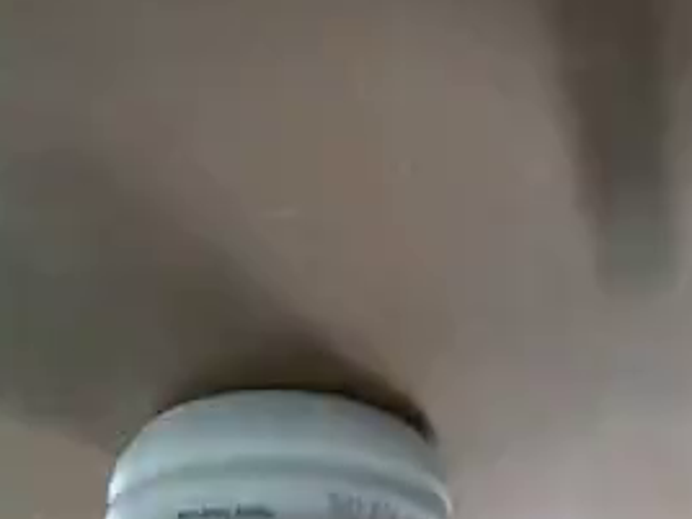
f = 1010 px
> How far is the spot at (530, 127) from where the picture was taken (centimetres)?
Close to 12.5cm.
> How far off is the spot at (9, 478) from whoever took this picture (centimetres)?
Approximately 22.0cm.
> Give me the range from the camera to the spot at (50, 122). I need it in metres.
That's 0.130m.
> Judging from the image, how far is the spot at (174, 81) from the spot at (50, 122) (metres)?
Around 0.018m.
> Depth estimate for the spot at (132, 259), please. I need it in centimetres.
About 15.3cm.
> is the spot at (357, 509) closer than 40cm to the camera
yes
